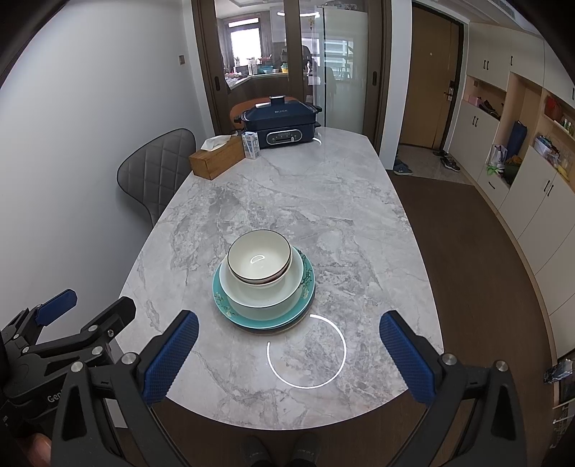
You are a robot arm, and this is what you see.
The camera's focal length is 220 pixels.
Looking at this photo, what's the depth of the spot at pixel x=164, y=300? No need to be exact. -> 48 centimetres.
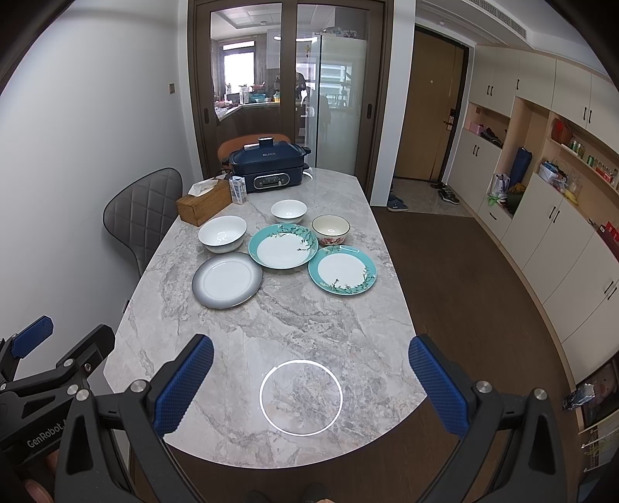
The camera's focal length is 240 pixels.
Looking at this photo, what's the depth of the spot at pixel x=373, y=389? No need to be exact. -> 45 centimetres.
